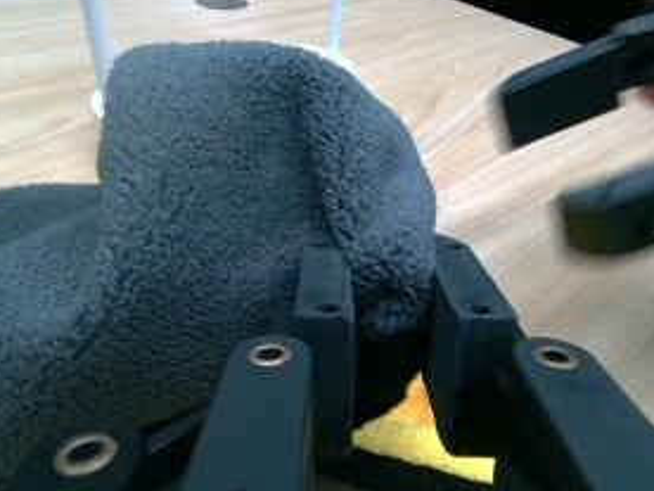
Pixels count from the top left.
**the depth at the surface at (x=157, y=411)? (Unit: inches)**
The surface at (x=157, y=411) sits about 3.8 inches away.

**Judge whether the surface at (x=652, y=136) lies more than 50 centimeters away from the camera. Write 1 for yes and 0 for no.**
0

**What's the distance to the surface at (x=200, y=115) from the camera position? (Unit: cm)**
I'd say 9.4 centimeters.

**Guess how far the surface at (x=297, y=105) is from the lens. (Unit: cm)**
Around 9.6 centimeters.

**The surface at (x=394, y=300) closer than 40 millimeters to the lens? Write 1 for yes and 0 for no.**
0

